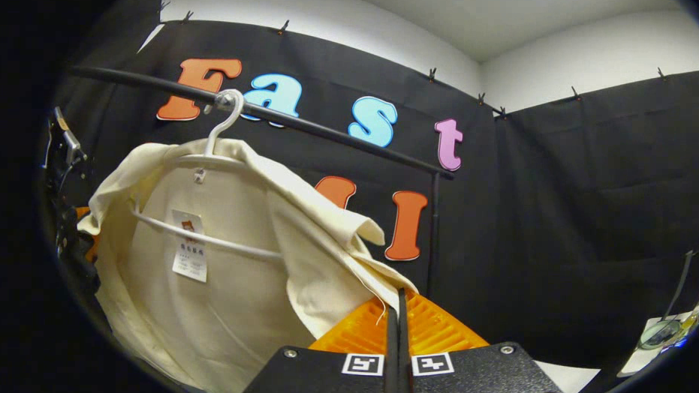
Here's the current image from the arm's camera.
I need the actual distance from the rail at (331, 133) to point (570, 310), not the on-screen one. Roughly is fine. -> 1327 mm.
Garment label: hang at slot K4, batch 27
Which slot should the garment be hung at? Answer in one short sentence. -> The garment should be hung at slot K4.
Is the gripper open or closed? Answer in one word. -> Closed
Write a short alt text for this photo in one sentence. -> A robot gripper with orange fingers holds the edge of a cream garment on a white hanger, in front of a black curtain with colorful letters.
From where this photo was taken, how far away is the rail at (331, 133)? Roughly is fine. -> 362 mm.
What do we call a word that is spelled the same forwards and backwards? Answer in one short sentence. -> A word spelled the same forwards and backwards is called a palindrome.
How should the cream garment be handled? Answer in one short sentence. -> Grip the fabric gently and move it slowly so it doesn't tear or slip off the hanger.
